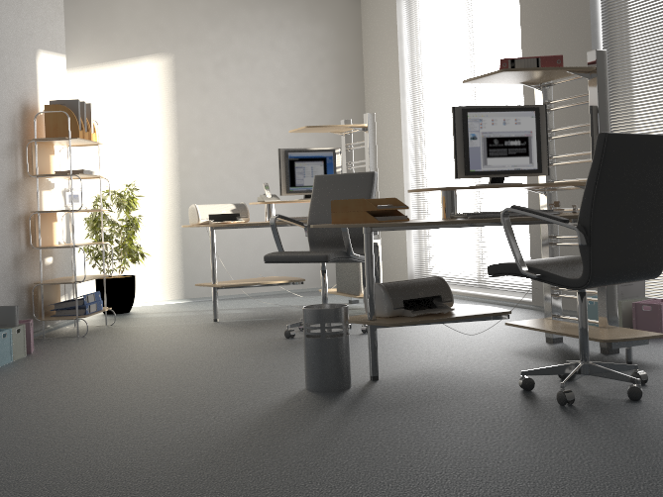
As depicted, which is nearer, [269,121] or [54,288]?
[54,288]

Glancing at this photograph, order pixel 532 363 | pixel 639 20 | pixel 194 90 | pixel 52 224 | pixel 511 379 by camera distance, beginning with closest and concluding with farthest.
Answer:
pixel 511 379 < pixel 532 363 < pixel 639 20 < pixel 52 224 < pixel 194 90

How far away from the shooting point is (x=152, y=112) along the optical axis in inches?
322

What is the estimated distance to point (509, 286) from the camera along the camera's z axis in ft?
23.1

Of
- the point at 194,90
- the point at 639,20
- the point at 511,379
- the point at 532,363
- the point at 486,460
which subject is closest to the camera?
the point at 486,460

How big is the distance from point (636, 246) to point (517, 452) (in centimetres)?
111

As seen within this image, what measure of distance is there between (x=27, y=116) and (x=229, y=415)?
3674 millimetres

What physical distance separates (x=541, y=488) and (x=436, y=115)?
5.90 metres

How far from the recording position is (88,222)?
24.4 ft

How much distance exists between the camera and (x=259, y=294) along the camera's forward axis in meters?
8.59

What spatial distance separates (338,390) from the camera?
3909 millimetres

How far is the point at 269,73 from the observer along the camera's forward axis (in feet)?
28.2

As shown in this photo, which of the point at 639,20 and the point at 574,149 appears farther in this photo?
the point at 574,149

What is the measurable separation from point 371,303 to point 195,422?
1.02m

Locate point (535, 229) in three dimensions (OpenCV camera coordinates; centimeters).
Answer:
(150, -14, 640)

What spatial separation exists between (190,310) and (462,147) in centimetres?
377

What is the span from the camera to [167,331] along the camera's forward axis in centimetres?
628

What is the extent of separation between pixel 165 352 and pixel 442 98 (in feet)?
12.0

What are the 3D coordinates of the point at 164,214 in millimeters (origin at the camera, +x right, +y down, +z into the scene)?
(-1551, -321, 8255)

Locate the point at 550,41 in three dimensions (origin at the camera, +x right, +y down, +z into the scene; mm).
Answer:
(1549, -1468, 6086)

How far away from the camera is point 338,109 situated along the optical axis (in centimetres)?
890

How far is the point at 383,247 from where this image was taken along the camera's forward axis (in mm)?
8813

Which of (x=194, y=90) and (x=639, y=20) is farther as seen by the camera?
(x=194, y=90)
